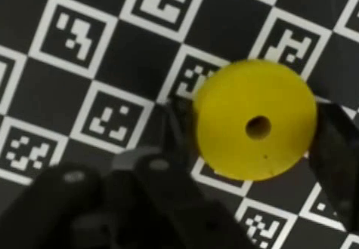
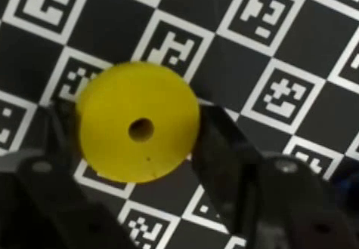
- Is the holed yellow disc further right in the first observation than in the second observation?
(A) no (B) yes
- B
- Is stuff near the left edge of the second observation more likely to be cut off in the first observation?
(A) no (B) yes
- A
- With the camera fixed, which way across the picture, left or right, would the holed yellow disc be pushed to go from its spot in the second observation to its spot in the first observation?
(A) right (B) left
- A
